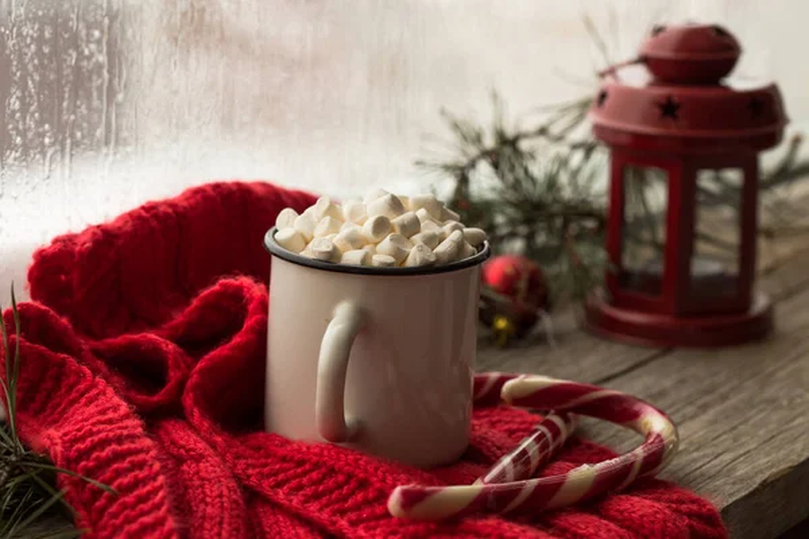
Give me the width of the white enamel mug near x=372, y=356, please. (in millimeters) About 80 millimetres.
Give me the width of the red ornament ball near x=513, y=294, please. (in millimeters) About 39 millimetres.
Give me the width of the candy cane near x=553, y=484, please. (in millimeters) About 50 millimetres.
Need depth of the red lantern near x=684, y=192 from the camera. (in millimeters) About 853 millimetres.
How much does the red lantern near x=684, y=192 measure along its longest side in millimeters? About 157 millimetres.
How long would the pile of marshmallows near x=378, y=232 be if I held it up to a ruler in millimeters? About 76 millimetres.
